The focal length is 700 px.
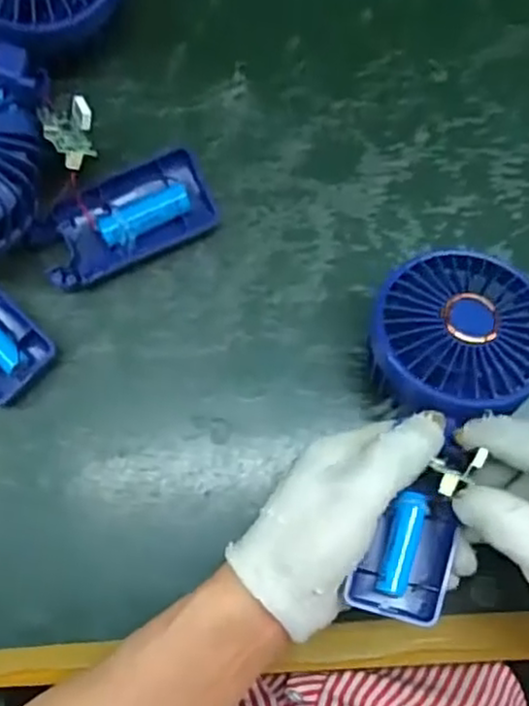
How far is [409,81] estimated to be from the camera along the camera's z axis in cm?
42.8

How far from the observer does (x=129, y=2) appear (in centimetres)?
43.1

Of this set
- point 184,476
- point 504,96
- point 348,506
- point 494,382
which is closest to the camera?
point 348,506

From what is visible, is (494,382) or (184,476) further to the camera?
(184,476)

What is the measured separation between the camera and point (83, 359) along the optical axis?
387 mm

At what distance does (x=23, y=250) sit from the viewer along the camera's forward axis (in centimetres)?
39.7

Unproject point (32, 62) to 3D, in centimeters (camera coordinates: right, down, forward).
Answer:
(-12.2, -14.4, 41.4)

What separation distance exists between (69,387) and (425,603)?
0.219 m

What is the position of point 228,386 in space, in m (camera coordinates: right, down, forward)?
(-0.020, 0.021, 0.388)

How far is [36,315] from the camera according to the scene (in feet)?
1.274

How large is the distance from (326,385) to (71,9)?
0.221 meters

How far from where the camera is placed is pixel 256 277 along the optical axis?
40.3 centimetres

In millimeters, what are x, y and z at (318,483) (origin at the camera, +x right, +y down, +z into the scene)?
(24, 59, 305)

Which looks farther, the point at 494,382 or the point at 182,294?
the point at 182,294

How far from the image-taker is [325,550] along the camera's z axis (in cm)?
29.3

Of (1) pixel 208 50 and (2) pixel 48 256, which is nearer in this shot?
(2) pixel 48 256

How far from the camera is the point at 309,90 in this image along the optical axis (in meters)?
0.426

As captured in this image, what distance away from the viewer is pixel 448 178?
1.372 ft

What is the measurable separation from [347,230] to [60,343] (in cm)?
16.9

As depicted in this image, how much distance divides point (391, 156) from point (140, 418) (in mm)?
200

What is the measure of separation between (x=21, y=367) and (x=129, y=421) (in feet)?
0.203

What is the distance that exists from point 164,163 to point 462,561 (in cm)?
25.9

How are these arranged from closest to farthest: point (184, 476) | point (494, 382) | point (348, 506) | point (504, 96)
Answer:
1. point (348, 506)
2. point (494, 382)
3. point (184, 476)
4. point (504, 96)
